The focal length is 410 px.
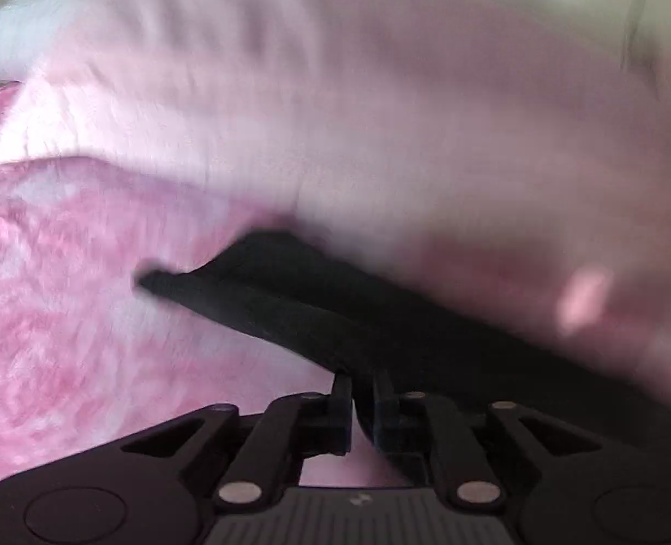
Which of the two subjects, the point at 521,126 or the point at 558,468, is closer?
the point at 558,468

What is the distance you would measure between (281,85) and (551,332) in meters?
0.226

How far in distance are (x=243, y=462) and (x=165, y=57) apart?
245 mm

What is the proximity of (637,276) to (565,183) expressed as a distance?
92 mm

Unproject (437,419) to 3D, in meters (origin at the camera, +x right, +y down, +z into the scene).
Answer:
(0.023, 0.034, 0.088)

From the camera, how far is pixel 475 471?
6.4 cm

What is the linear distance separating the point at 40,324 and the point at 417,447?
202 millimetres

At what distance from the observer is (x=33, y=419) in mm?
141

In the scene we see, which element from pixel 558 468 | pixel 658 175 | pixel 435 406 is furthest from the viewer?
pixel 658 175

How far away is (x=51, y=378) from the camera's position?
16.0cm

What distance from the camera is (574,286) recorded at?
9.52 inches

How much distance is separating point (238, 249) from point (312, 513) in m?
0.207

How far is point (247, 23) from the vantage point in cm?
22.9

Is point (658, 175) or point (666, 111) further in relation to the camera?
point (666, 111)

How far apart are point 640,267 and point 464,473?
0.245m

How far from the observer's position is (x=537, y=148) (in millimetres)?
209

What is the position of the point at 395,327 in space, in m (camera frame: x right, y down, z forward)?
(0.033, 0.030, 0.222)

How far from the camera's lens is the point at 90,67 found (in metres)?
0.216

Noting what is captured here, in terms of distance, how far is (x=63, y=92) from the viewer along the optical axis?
0.727 ft

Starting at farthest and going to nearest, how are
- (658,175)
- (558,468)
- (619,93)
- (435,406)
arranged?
1. (619,93)
2. (658,175)
3. (435,406)
4. (558,468)

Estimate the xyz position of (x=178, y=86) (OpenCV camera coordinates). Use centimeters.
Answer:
(-9.9, -11.5, 22.1)

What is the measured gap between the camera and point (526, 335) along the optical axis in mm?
228

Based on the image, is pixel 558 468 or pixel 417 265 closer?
pixel 558 468
